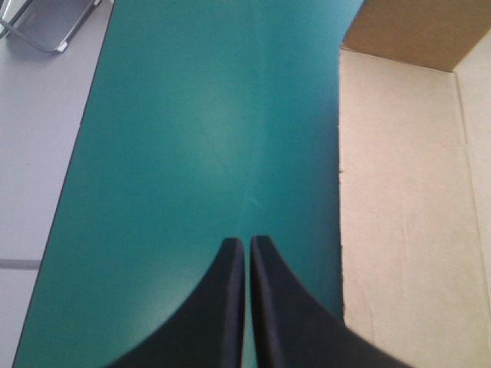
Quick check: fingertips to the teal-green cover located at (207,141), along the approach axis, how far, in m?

Around 0.233 m

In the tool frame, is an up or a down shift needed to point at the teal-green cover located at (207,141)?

Down

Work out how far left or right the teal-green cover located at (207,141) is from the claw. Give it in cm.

Left: 3.2 cm

